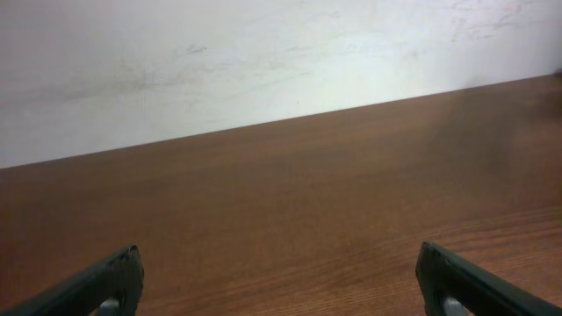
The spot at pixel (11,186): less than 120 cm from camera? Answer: yes
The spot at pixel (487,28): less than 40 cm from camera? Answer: no
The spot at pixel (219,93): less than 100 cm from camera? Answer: yes
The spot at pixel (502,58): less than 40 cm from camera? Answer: no
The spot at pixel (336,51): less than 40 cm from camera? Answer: no
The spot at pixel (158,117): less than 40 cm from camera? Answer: no
